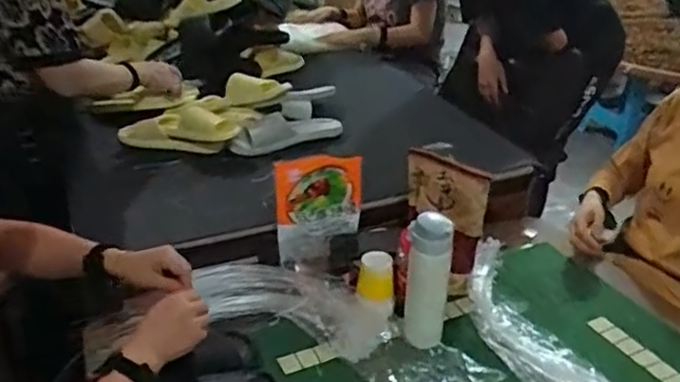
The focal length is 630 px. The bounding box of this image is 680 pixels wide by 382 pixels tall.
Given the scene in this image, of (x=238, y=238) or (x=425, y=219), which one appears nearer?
(x=425, y=219)

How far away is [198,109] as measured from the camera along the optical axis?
4.459 feet

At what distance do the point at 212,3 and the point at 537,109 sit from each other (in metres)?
0.981

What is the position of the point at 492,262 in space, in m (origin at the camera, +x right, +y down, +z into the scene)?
(0.277, 0.130, 1.150)

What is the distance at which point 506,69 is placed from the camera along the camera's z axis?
1.772 metres

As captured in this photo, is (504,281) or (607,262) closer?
(504,281)

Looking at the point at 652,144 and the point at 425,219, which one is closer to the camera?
the point at 425,219

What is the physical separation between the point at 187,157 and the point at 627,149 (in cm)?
91.0

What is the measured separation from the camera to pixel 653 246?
3.926ft

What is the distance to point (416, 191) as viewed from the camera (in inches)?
44.19

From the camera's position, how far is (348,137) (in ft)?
5.390

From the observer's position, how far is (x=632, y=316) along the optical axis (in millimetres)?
1072

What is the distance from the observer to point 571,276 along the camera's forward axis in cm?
117.7

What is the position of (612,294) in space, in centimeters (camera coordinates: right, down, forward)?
(46.2, 17.5, 107.7)

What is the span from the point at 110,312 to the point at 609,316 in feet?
2.673

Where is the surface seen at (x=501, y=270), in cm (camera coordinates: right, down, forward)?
(29.4, 14.4, 115.1)

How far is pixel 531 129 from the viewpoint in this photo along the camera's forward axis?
1870 mm

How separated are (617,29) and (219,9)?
1096 millimetres

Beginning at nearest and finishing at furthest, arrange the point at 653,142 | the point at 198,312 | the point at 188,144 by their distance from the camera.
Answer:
the point at 198,312 < the point at 653,142 < the point at 188,144

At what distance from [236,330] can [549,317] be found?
516 mm

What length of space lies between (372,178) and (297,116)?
391mm

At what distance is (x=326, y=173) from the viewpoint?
109.8 centimetres

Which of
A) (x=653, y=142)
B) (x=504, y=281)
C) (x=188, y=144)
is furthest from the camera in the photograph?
(x=188, y=144)
